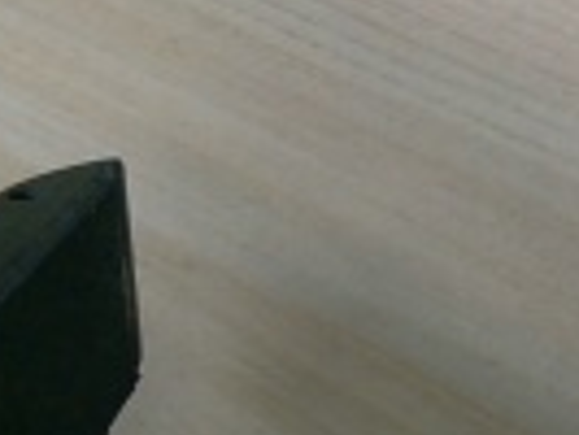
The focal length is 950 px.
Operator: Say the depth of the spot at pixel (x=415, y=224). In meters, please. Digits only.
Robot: 0.121
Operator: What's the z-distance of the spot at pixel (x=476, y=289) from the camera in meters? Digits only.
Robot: 0.117
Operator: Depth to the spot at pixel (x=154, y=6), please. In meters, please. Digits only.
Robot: 0.134
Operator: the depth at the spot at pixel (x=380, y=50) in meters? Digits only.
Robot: 0.126
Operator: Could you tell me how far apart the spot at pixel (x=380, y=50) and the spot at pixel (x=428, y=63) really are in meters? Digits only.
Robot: 0.007
